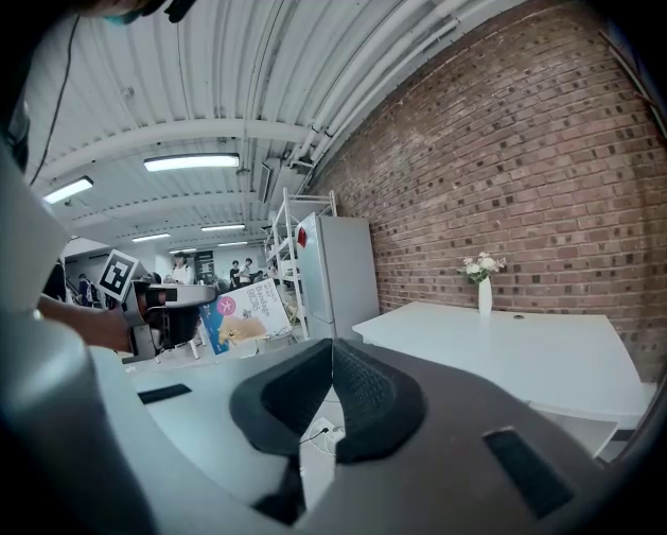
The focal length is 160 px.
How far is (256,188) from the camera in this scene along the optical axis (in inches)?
125.59

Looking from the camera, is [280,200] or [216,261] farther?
[216,261]

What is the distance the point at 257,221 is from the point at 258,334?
5.132 metres

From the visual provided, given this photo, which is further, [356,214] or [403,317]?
[356,214]

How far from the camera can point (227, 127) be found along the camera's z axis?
127.7cm

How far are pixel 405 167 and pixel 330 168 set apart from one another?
4.256 ft

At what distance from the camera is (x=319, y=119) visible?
1.266 meters

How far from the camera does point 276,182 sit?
247.8 cm

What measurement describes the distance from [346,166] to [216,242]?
14.734 ft

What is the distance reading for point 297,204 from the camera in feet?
5.820

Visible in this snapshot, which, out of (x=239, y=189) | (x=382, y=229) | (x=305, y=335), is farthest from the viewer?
(x=239, y=189)

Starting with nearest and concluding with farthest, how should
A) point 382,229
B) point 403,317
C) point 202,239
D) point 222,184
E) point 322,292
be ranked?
point 403,317 → point 322,292 → point 382,229 → point 222,184 → point 202,239

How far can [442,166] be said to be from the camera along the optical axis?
0.818m

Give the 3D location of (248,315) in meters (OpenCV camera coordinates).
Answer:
(-0.142, 0.081, 0.246)

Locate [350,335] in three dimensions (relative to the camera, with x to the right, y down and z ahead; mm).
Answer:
(141, 574, 1287)

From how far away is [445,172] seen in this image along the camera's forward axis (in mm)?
813

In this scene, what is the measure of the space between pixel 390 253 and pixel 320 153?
5.024 ft

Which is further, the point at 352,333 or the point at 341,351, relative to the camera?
the point at 352,333

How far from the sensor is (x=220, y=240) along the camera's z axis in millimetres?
4245

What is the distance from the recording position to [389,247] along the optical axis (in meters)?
1.351

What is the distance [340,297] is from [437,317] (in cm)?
70.1

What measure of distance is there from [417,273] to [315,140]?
6.414ft

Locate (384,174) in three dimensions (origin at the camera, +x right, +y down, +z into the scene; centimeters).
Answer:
(44.8, -81.6, 126.2)
